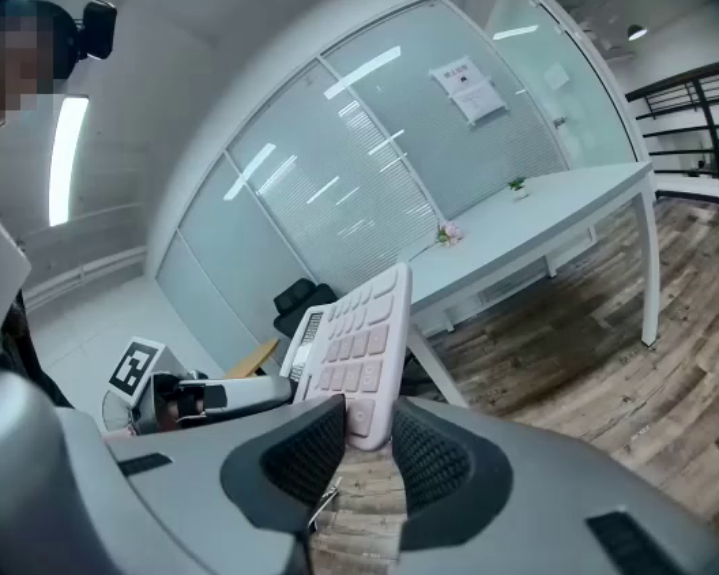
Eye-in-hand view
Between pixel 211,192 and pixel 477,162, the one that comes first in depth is pixel 477,162.
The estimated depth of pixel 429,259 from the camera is 83 cm.
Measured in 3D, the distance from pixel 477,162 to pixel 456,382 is 148 cm.
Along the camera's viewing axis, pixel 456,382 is 112 cm out.
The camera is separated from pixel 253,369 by 123 cm.
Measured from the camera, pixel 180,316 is 244 cm away.
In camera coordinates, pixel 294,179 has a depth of 151 cm.
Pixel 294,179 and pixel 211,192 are 95 cm apart.
